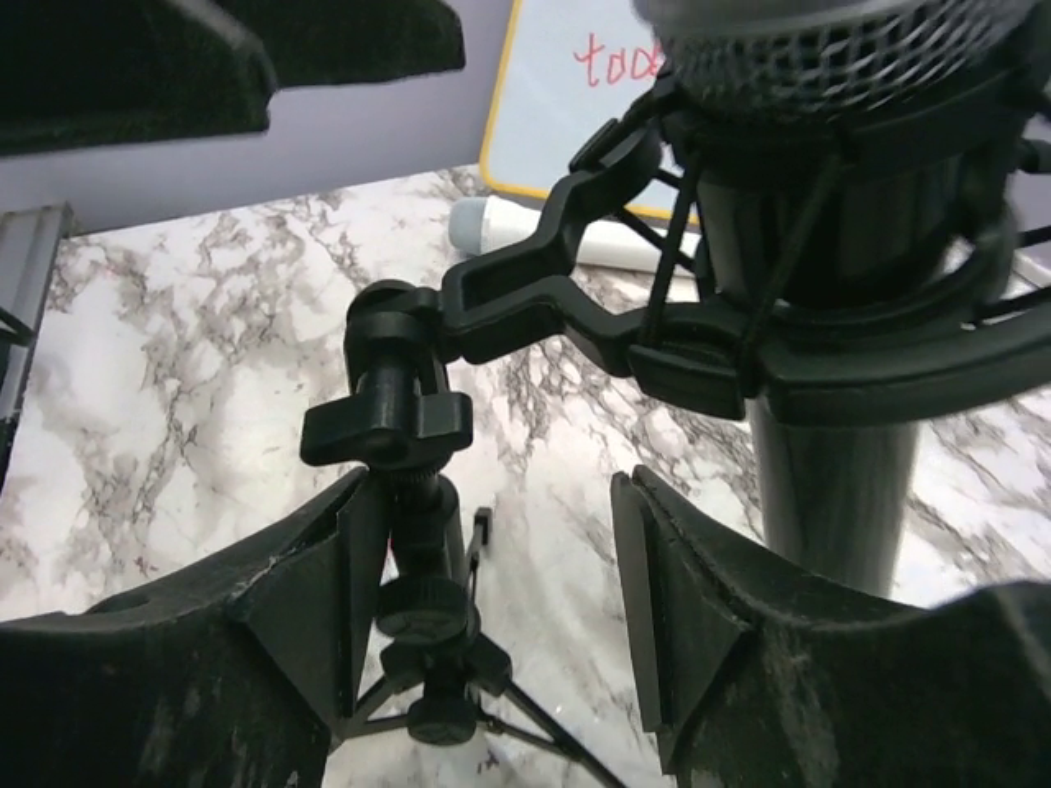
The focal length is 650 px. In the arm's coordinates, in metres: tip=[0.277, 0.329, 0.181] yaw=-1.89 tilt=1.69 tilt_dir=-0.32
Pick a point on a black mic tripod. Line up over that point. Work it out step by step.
Black mic tripod: pixel (403, 422)
Going straight down, the gripper lands at: (507, 658)
Offset right in the picture ≈ -0.019 m
Offset up in the picture ≈ -0.008 m (as if seen from straight overhead; perspective puts the point's pixel above the landing spot)
Picture right, in the arm's axes = (cos(yaw), sin(yaw)) = (cos(-1.89), sin(-1.89)) = (-0.314, -0.949)
Picture up, in the arm's axes = (-sin(yaw), cos(yaw)) = (0.949, -0.314)
Move = offset right × picture right + offset up × picture up = -0.019 × (-0.314, -0.949) + (-0.008) × (0.949, -0.314) = (-0.002, 0.021) m
Target = tip + move = (0.277, 0.329) + (-0.002, 0.021) = (0.275, 0.350) m
Length of the move = √((-0.002)² + 0.021²) = 0.021 m
Lined up already (within 0.02 m)? 0.021 ≥ 0.02, so no
